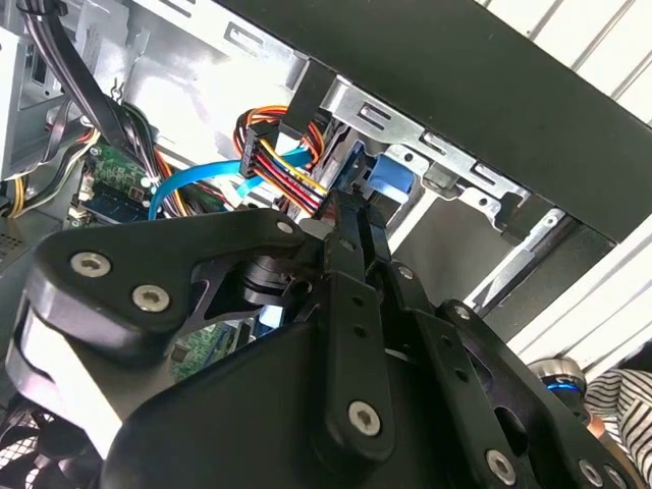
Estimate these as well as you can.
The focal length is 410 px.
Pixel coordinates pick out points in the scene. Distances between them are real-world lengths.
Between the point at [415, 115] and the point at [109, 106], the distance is 0.145 m.
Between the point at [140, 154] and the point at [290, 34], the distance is 0.160 m.
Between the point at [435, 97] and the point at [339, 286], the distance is 0.071 m.
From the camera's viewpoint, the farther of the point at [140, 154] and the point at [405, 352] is the point at [140, 154].
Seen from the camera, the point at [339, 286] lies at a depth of 0.093 m.
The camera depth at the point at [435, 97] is 0.125 m.
